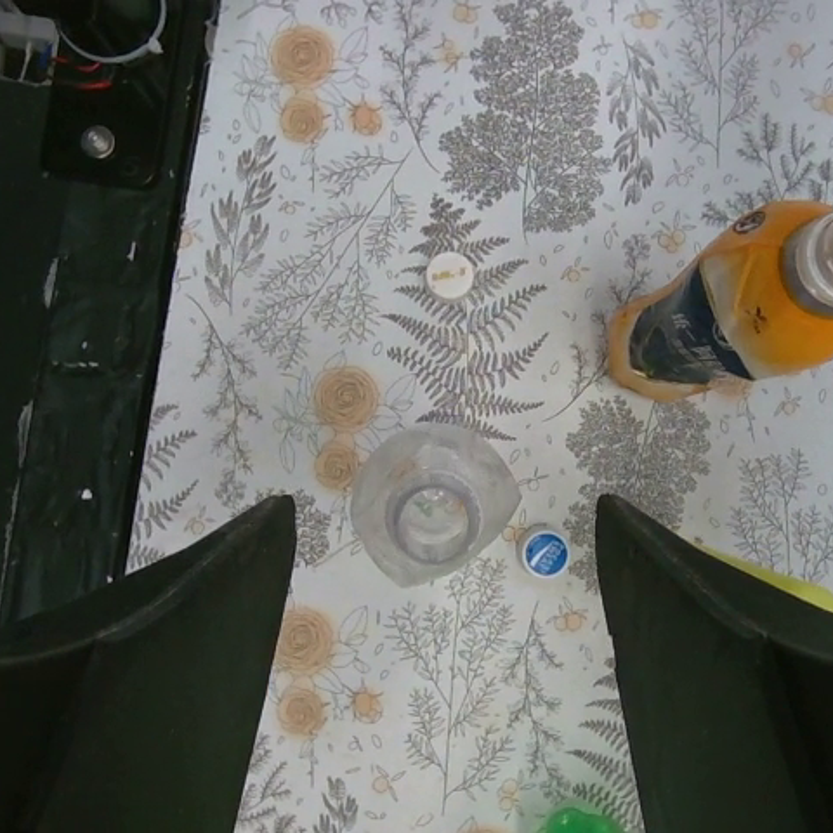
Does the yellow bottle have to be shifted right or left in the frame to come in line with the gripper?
left

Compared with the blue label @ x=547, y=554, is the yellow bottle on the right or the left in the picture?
right

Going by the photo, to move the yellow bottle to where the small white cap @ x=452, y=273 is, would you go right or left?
left

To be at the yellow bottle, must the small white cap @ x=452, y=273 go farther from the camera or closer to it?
closer

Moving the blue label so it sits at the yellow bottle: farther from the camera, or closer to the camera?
closer

